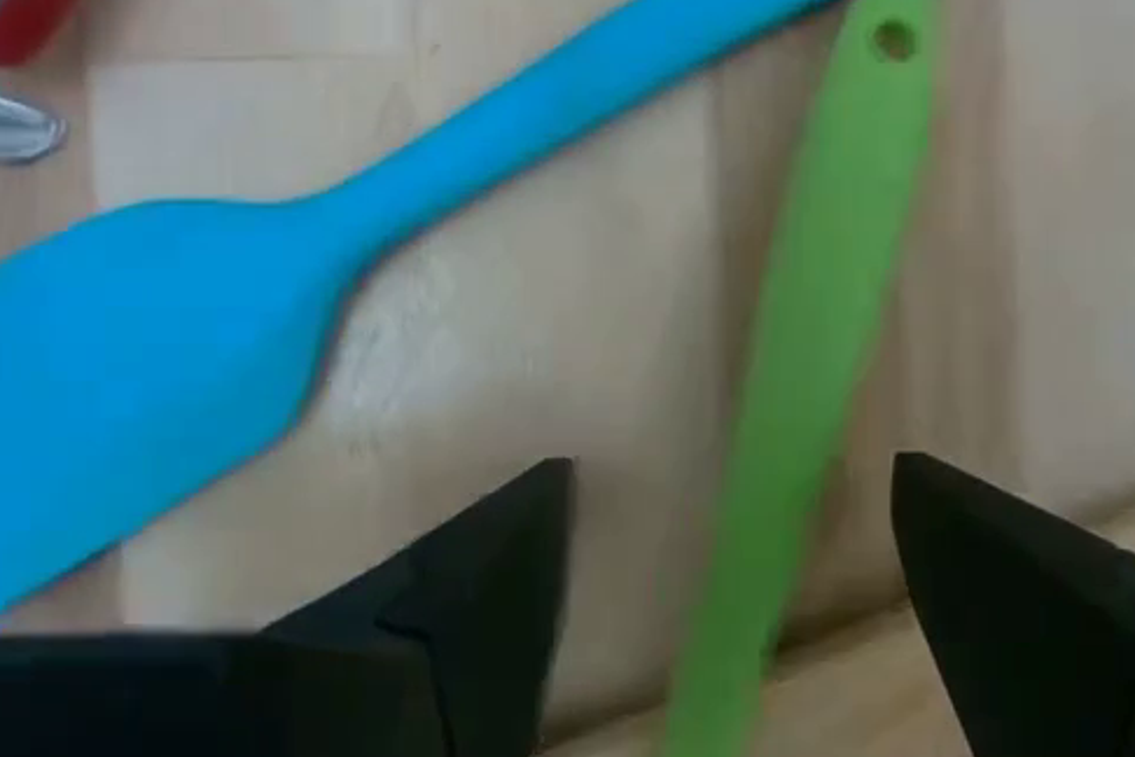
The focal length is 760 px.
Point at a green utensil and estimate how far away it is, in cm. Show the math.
Pixel: (865, 143)
Opposite edges: (750, 367), (854, 395)
Span in pixels = √((854 − 750)² + (395 − 367)²) = 108 px
Real span ≈ 1.5 cm
Distance from the camera = focal length × real span ÷ span in pixels = 760 × 1.5 ÷ 108 = 10.6 cm
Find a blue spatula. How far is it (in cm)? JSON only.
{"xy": [117, 360], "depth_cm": 10.0}
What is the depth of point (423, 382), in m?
0.109
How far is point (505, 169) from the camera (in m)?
0.106
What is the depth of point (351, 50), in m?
0.107
